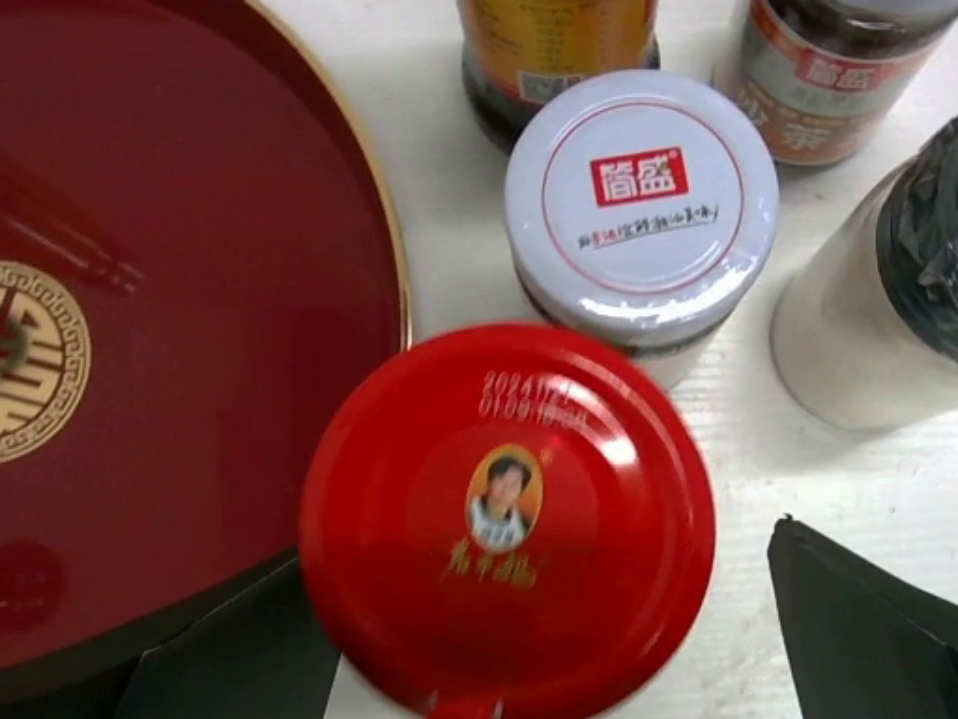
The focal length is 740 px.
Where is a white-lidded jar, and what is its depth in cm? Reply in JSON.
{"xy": [642, 203], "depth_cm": 16.2}
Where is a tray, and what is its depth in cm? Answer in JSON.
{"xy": [150, 313], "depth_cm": 25.2}
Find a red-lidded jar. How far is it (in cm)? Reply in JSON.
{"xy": [508, 528], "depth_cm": 11.1}
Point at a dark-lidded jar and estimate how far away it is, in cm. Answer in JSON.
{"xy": [835, 57], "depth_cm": 19.8}
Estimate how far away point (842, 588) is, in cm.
10.6
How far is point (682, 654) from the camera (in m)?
0.244
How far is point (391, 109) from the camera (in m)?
0.262
